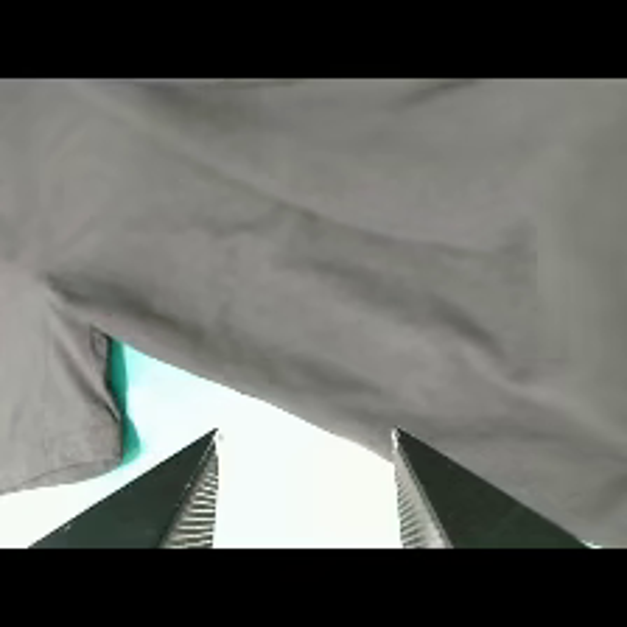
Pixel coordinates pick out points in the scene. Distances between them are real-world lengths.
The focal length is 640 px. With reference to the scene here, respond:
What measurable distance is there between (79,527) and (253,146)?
26.7 cm

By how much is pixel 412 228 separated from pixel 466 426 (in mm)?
99

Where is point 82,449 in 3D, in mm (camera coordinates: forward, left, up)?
(404, 119, -64)

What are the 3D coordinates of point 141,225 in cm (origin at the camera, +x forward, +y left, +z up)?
(37.8, 7.7, 7.3)

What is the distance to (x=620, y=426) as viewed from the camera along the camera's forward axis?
0.905ft

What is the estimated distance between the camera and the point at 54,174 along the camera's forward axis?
402mm

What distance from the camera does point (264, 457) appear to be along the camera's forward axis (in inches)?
14.34

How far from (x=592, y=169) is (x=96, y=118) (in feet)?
0.891

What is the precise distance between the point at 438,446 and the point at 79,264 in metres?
0.242

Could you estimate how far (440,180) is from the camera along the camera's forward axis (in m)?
0.295

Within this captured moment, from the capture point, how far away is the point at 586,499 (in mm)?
290

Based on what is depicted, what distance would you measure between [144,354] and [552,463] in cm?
23.2

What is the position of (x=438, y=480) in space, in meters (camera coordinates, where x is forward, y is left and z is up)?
(0.138, -0.036, -0.028)

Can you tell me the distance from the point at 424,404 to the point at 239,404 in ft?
0.346

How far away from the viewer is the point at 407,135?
30.0cm

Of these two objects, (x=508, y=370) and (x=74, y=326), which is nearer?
(x=508, y=370)

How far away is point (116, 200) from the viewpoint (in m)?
0.384

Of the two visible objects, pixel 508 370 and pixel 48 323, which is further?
pixel 48 323

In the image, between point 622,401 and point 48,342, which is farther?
point 48,342

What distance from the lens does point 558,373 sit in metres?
0.284

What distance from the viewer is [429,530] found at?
0.141m
